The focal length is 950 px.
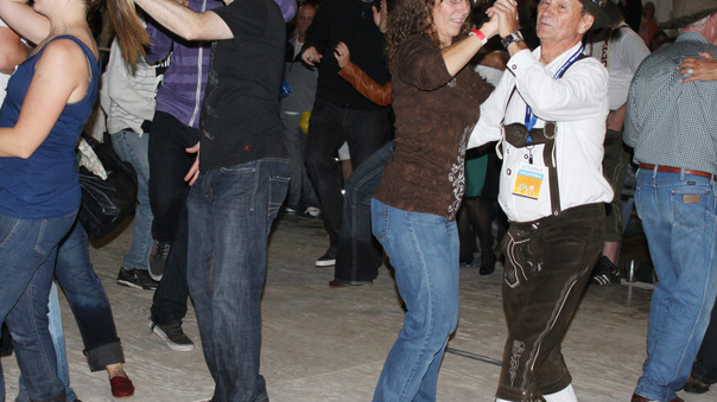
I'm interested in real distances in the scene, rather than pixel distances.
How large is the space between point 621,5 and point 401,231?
36.7 ft

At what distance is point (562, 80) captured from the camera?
3.56 metres

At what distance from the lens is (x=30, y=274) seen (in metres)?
3.56

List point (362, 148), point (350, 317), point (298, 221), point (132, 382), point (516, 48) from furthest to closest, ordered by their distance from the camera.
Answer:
point (298, 221)
point (362, 148)
point (350, 317)
point (132, 382)
point (516, 48)

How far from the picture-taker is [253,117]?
391cm

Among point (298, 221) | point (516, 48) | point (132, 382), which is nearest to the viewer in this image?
point (516, 48)

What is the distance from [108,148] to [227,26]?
1593 mm

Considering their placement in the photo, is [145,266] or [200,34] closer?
[200,34]

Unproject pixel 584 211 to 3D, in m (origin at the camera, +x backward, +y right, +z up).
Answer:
(-3.70, 0.87, -0.04)

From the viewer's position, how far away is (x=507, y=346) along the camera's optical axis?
12.2 feet

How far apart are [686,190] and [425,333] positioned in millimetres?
1666

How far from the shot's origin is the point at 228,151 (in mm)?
3895

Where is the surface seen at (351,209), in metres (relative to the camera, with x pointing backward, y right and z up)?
(-6.77, -0.05, -0.06)

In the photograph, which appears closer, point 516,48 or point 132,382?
point 516,48

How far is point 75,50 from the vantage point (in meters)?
3.42

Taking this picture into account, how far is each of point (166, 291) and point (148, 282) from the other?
128cm

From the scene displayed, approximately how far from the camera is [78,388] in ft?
15.1

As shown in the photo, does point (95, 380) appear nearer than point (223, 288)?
No

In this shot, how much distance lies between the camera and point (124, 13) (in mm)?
3649

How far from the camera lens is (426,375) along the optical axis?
13.1 feet

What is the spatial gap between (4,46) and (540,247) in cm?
250

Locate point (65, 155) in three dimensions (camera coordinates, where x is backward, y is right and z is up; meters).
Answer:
(-3.56, -1.10, 0.17)

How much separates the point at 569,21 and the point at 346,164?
233 inches
